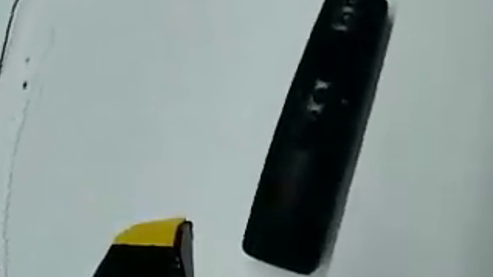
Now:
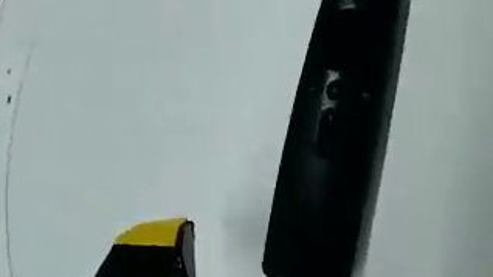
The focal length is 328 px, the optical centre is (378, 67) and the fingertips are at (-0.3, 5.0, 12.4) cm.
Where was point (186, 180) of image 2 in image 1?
[183, 179]
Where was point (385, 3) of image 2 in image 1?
[369, 27]
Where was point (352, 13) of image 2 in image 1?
[341, 33]
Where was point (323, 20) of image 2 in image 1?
[315, 38]
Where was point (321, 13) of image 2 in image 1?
[314, 32]
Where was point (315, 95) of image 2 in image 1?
[303, 99]
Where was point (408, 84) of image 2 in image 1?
[388, 97]
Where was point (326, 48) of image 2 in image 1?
[315, 61]
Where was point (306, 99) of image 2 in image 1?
[294, 102]
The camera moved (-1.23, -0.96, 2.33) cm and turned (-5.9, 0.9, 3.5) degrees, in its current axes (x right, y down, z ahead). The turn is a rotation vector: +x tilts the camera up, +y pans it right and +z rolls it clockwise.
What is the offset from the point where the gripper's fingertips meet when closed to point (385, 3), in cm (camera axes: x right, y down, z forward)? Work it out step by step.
Same point in image 1: (369, 27)
Lens distortion: small
Corrected for the turn = (369, 27) rotated by (5.9, -0.9, -3.5) degrees = (360, -7)
Shift in x = 360 - 385 = -25 px
Pixels from centre = 360 - 378 = -18 px
Depth = (focal length × move right - pixels from centre × move ahead) / shift = (328 × (-1.23) - (-18) × 2.33) / (-25) = (-403.44 - (-41.94)) / (-25) = -361.5 / (-25) = 14.5 cm
Right of the camera = (x - centre x) × depth / focal length = (385 - 378) × 14.5 / 328 = 0.3 cm
Down from the camera = (y - centre y) × depth / focal length = (3 - 67) × 14.5 / 328 = -2.8 cm
Offset = (right, down, depth) - fingertips = (0.3, -2.8, 14.5) - (-0.3, 5.0, 12.4) = (0.6, -7.8, 2.1) cm
Between the fingers? no
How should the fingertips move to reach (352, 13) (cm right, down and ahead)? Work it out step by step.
Same point in image 1: (341, 33)
Lens distortion: small
Corrected for the turn = (341, 33) rotated by (5.9, -0.9, -3.5) degrees = (332, 1)
Shift in x = 332 - 352 = -20 px
Pixels from centre = 332 - 378 = -46 px
Depth = (focal length × move right - pixels from centre × move ahead) / shift = (328 × (-1.23) - (-46) × 2.33) / (-20) = (-403.44 - (-107.18)) / (-20) = -296.26 / (-20) = 14.8 cm
Right of the camera = (x - centre x) × depth / focal length = (352 - 378) × 14.8 / 328 = -1.2 cm
Down from the camera = (y - centre y) × depth / focal length = (13 - 67) × 14.8 / 328 = -2.4 cm
Offset = (right, down, depth) - fingertips = (-1.2, -2.4, 14.8) - (-0.3, 5.0, 12.4) = (-0.9, -7.4, 2.4) cm
Between the fingers? no
